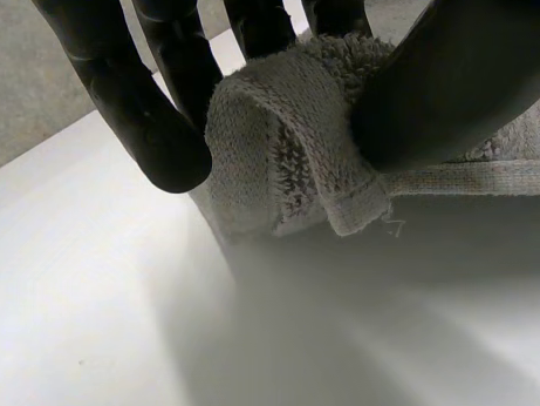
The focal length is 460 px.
> Please tell me the depth of the point at (164,358) as seen from the camera. [mm] No need to be exact. Format: JSON
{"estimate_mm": 205}
> Please tell me the depth of the point at (7,244) as seen from the camera. [mm] No need to be exact. Format: JSON
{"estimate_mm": 379}
> Please tell me the depth of the point at (185,211) as seen from the camera. [mm] No need to be exact. Format: JSON
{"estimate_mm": 295}
> Please tell me the depth of the point at (369,277) as seen from the camera. [mm] No need to be exact. Format: JSON
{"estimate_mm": 188}
> Please tell me the depth of the point at (226,295) as seen from the camera. [mm] No need to be exact. Format: JSON
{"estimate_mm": 218}
> Please tell me the depth of the point at (8,357) as seen from the camera. [mm] No need to be exact. Format: JSON
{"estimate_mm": 257}
